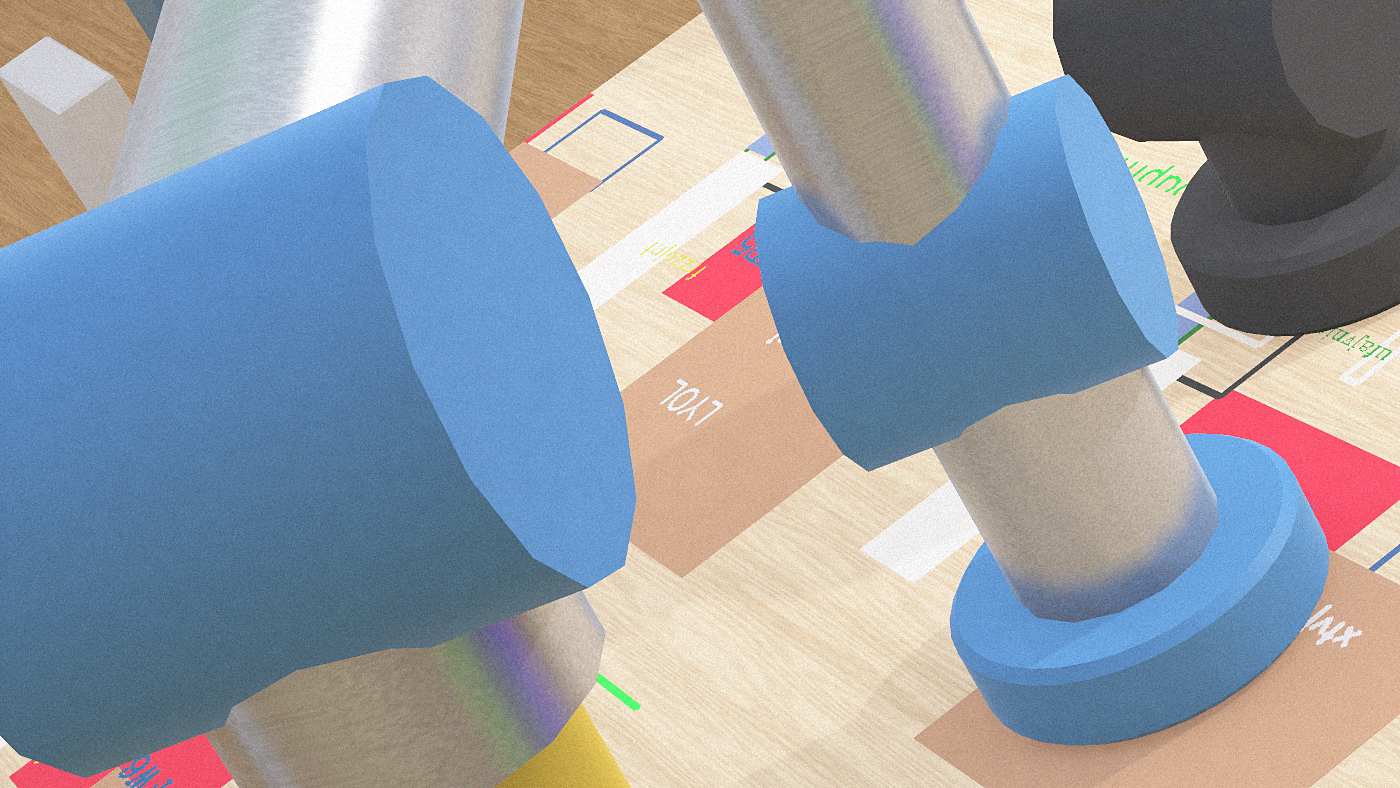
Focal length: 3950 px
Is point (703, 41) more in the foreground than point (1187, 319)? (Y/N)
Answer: N
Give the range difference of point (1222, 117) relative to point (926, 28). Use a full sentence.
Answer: The difference in camera distance, point (1222, 117) minus point (926, 28), is 0.7 feet.
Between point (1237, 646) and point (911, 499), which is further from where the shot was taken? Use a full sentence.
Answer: Ranking point (911, 499) and point (1237, 646) by depth, the farther comes out as point (911, 499).
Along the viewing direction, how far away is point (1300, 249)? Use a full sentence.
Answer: The image puts point (1300, 249) at a depth of 4.8 feet.
